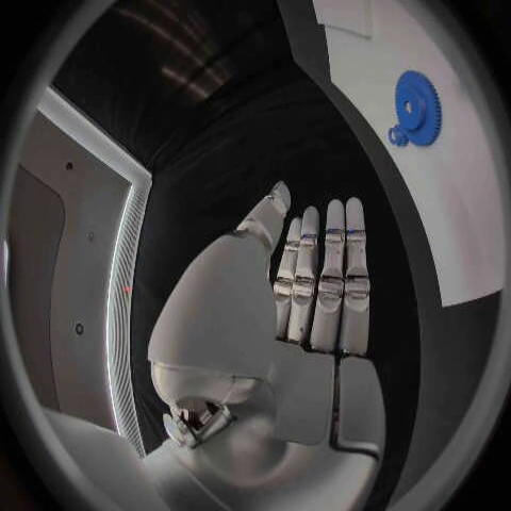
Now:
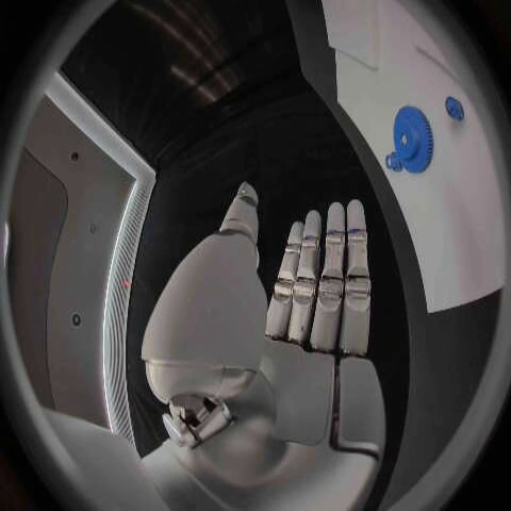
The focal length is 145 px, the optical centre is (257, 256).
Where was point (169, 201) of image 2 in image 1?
[166, 202]
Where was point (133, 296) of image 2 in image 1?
[135, 301]
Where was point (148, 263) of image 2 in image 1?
[148, 266]
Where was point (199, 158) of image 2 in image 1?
[194, 156]
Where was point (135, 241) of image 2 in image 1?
[134, 245]
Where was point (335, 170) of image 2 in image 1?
[333, 158]
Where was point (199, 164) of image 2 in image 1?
[194, 162]
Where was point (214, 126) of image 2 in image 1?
[208, 123]
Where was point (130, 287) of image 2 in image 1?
[131, 292]
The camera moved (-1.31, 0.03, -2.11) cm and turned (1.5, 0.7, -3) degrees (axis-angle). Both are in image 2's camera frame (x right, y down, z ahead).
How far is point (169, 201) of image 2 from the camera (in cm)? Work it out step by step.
Match in image 1: (166, 202)
Lens distortion: too large to triangulate
Estimated depth: about 111.2 cm
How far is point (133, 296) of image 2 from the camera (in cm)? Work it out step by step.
Match in image 1: (135, 301)
Lens distortion: too large to triangulate
Estimated depth: about 100.9 cm
